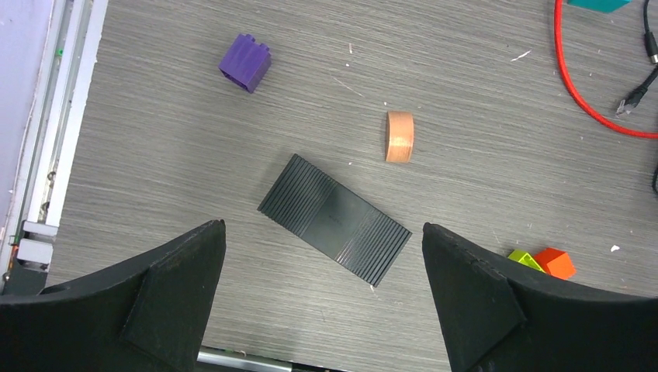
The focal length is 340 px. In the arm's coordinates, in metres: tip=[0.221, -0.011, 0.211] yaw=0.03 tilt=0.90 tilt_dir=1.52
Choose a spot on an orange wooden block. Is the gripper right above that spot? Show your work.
Orange wooden block: at (554, 260)
Where the gripper would land: (308, 210)
Offset right in the image ≈ 0.254 m
Offset up in the image ≈ -0.054 m
Image right, in the arm's axes = (cos(yaw), sin(yaw)) = (cos(0.03), sin(0.03)) = (1.000, 0.030)
Image up, in the arm's axes = (-sin(yaw), cos(yaw)) = (-0.030, 1.000)
Move = offset right · image right + offset up · image up = 0.254 · (1.000, 0.030) + (-0.054) · (-0.030, 1.000) = (0.256, -0.046) m
New position = tip + move = (0.221, -0.011) + (0.256, -0.046) = (0.477, -0.057) m
Length of the move = √(0.256² + (-0.046)²) = 0.260 m
Lined up (within 0.02 m)? 0.260 ≥ 0.02, so no
